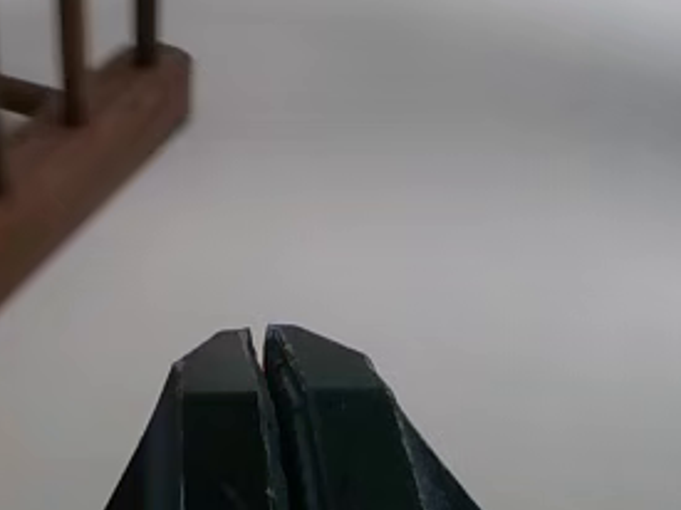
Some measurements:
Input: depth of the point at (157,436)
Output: 7.6 centimeters.
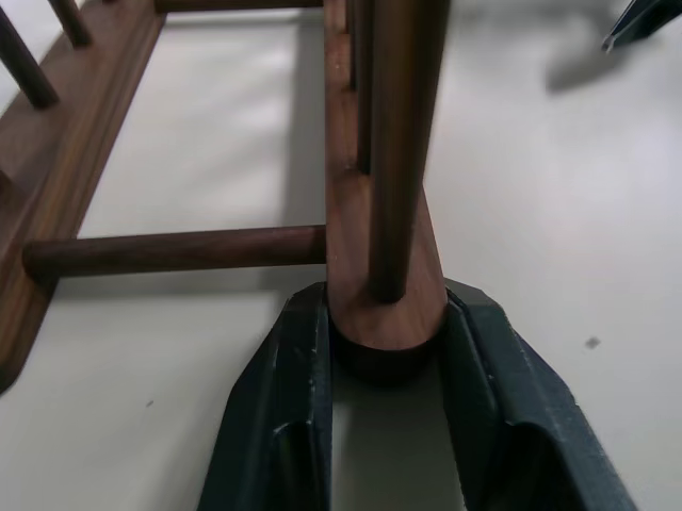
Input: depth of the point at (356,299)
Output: 8.2 centimeters.
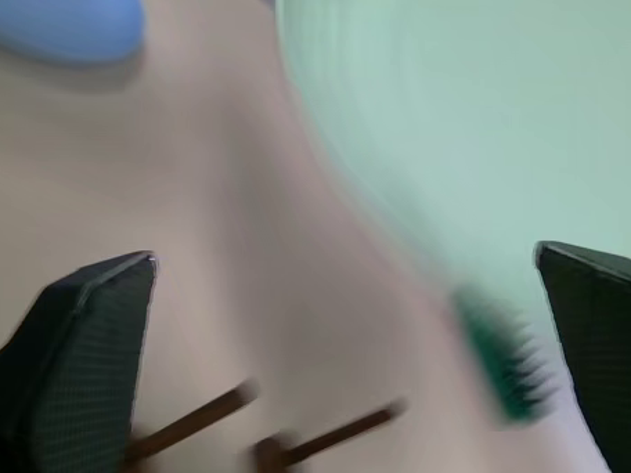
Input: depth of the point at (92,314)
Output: 7.0 centimeters.
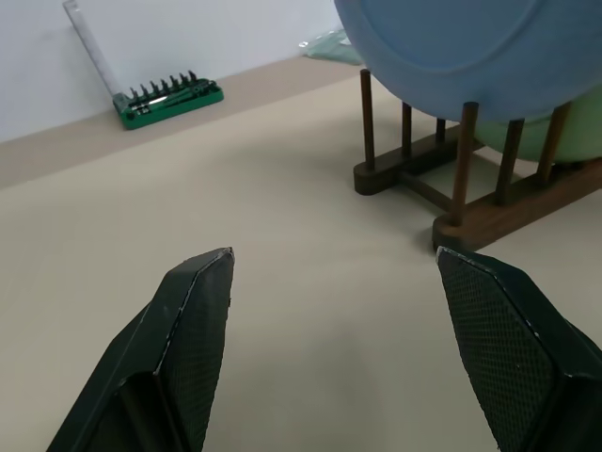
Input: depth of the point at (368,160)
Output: 28.9 centimeters.
